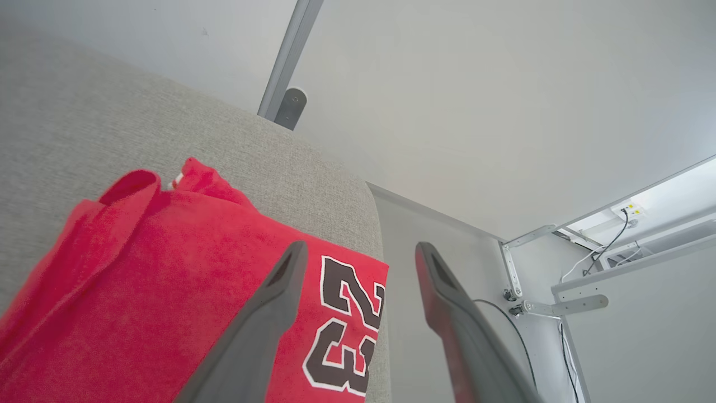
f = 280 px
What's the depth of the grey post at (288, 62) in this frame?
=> 41.4 centimeters.
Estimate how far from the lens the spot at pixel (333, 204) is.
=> 30.1 centimeters.
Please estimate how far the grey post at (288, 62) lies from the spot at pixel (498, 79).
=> 34.5 centimeters.
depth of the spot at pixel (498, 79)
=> 45.9 centimeters.
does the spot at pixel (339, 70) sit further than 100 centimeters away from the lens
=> No.
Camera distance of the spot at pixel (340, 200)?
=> 31.1 centimeters.
